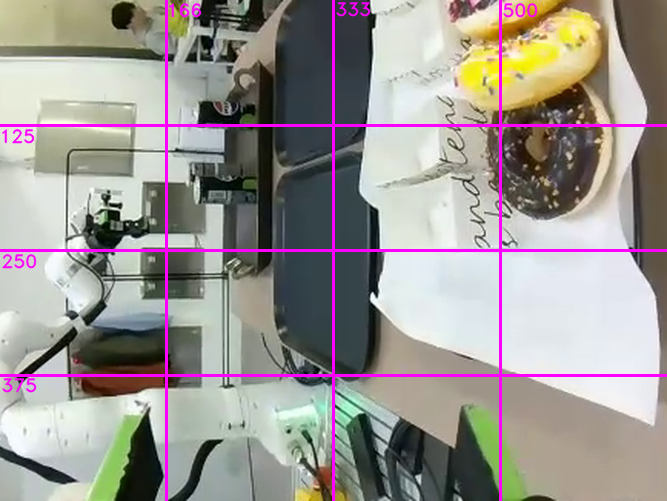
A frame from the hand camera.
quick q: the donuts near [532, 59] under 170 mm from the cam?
no
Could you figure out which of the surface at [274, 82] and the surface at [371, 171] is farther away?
surface at [274, 82]
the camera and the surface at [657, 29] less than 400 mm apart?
yes
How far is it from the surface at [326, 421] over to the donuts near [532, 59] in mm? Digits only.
871
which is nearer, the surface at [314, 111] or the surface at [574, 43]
surface at [574, 43]
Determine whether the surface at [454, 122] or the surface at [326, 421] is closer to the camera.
surface at [454, 122]
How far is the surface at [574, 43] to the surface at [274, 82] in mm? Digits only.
680
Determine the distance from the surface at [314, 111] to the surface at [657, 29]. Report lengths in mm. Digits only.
519
